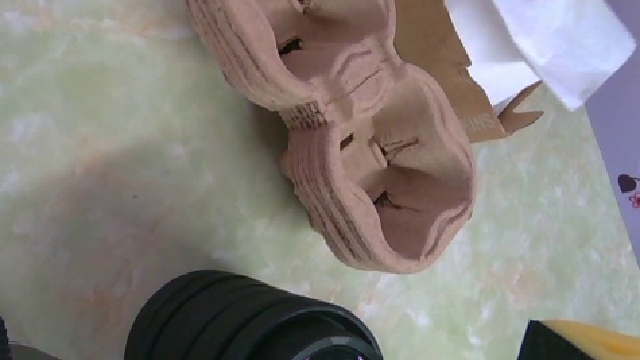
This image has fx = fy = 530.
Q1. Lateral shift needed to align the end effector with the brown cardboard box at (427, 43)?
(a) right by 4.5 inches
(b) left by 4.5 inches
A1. a

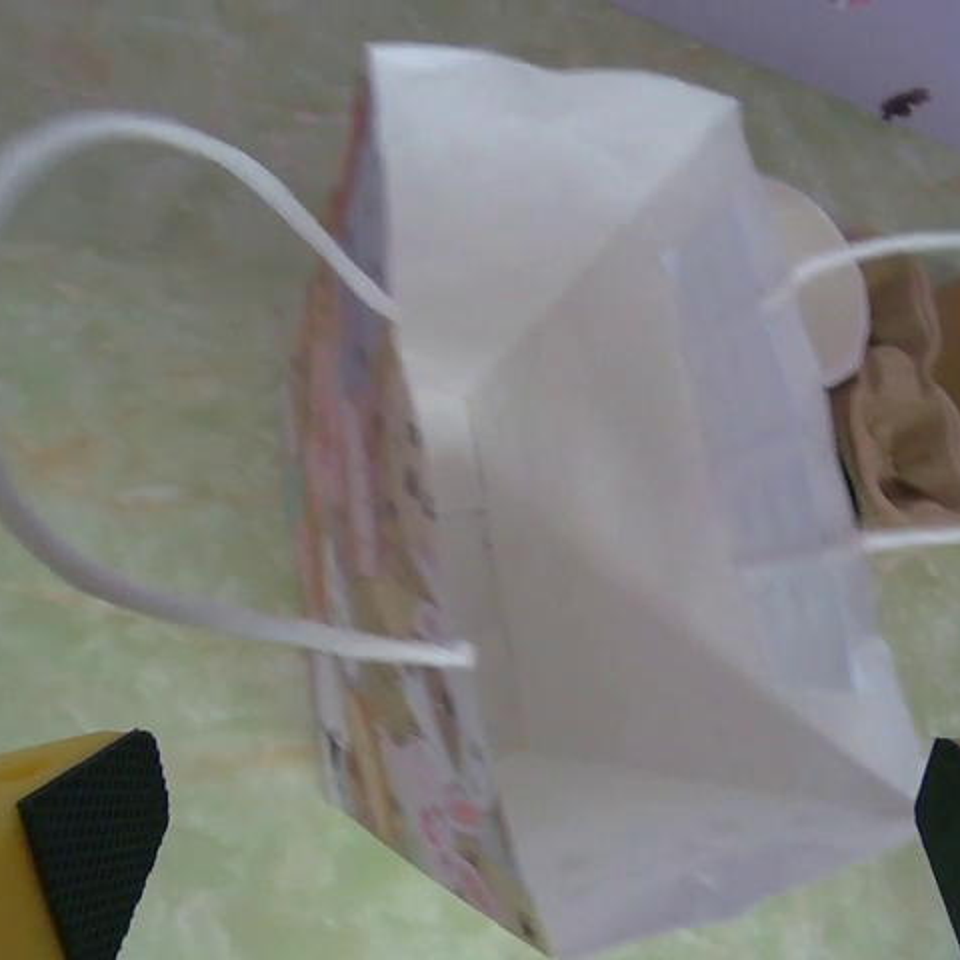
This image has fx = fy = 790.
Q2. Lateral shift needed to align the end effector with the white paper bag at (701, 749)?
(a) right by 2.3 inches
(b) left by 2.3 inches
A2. a

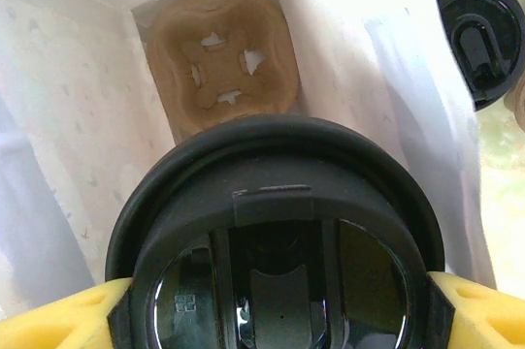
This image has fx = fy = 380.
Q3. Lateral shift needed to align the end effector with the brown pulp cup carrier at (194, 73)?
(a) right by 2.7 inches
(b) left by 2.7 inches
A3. b

